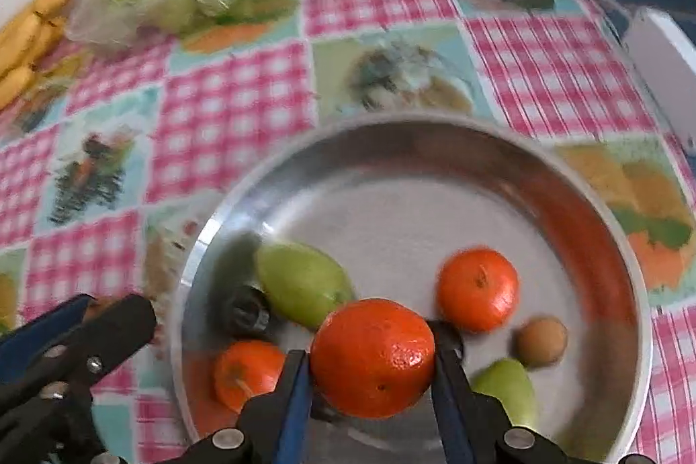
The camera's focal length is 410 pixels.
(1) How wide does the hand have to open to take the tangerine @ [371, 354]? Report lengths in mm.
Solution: 35 millimeters
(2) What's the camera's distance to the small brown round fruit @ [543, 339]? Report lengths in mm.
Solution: 175 millimeters
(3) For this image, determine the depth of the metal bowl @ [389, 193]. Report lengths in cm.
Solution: 22.9 centimeters
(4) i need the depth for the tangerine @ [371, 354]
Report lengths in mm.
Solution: 108 millimeters
